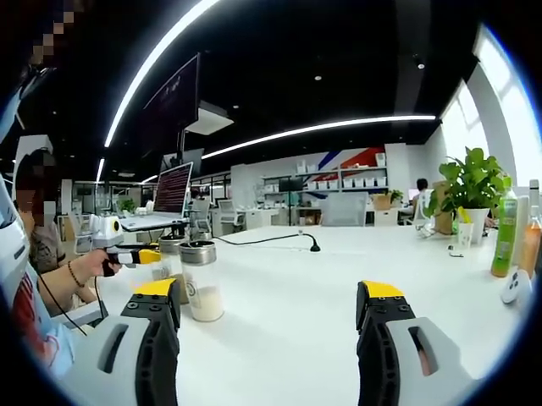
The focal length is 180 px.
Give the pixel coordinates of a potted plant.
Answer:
(470,182)

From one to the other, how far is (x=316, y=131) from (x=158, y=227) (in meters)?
4.67

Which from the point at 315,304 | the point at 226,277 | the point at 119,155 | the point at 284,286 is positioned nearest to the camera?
the point at 315,304

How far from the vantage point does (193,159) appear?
196.3cm

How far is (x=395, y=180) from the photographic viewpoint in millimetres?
4084

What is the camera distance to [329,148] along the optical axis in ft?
17.17

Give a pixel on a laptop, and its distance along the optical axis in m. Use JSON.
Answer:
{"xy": [174, 190], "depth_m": 0.736}

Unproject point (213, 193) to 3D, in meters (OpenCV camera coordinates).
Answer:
(-1.880, -0.302, 5.863)

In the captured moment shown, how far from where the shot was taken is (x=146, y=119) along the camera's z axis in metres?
0.81

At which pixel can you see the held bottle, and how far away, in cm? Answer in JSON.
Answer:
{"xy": [168, 248], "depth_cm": 25.8}

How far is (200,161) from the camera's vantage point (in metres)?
1.97

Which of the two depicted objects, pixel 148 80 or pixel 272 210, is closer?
pixel 148 80

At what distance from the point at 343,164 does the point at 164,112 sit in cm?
518.4

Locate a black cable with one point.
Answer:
(315,248)

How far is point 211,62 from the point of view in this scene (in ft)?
5.45

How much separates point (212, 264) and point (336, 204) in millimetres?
1575

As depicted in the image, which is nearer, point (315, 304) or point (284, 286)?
point (315, 304)

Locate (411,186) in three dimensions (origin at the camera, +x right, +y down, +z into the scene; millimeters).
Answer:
(3969, -439, 3827)

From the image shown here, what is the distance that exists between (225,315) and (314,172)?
5450 millimetres

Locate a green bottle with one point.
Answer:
[505,245]

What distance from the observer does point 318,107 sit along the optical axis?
3064 millimetres

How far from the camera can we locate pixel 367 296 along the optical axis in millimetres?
81

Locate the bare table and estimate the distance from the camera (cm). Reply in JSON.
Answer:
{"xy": [289, 271], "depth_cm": 43.3}
